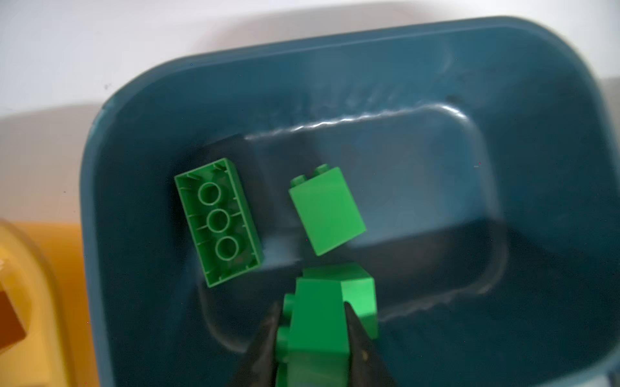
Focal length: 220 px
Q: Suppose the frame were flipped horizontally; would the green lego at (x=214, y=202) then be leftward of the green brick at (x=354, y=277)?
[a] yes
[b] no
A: b
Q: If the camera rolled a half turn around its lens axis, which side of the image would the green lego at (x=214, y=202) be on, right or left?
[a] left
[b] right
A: b
